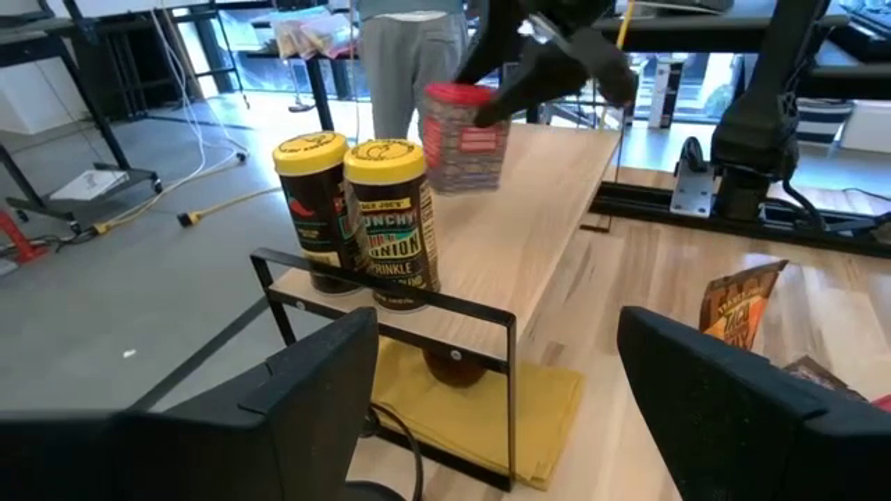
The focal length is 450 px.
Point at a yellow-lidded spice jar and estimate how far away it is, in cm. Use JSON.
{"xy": [384, 162], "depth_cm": 25.8}
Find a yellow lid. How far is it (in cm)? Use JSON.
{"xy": [308, 153], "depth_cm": 27.4}
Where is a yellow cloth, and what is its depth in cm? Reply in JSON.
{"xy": [455, 418], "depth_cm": 40.2}
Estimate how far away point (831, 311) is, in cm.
48.7
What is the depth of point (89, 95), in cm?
259.6
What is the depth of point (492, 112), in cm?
33.6
